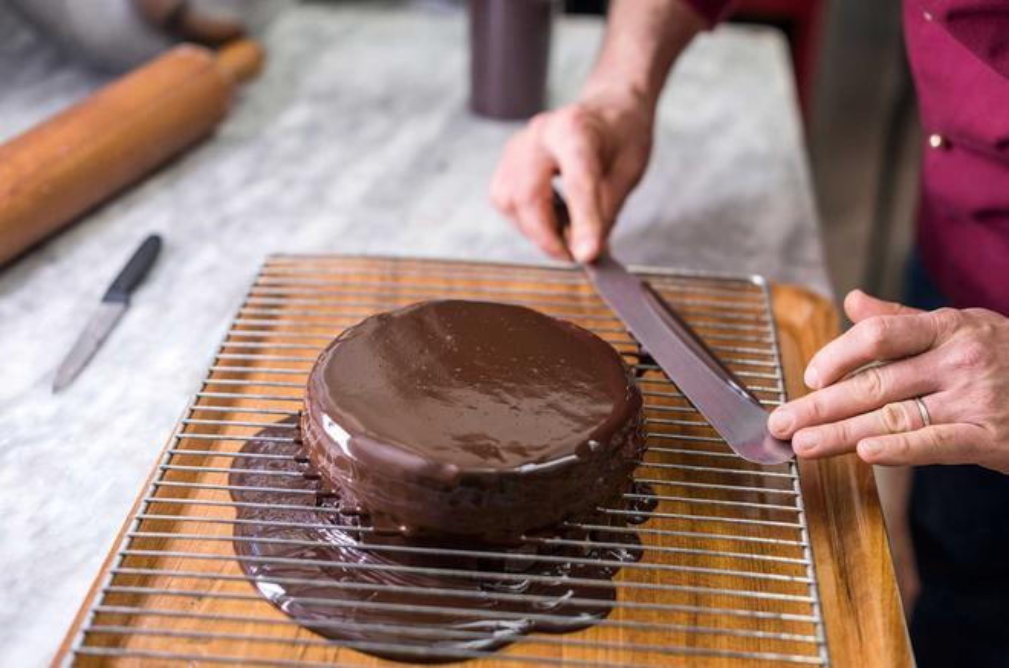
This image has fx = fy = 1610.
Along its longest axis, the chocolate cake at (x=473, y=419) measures 176 millimeters.
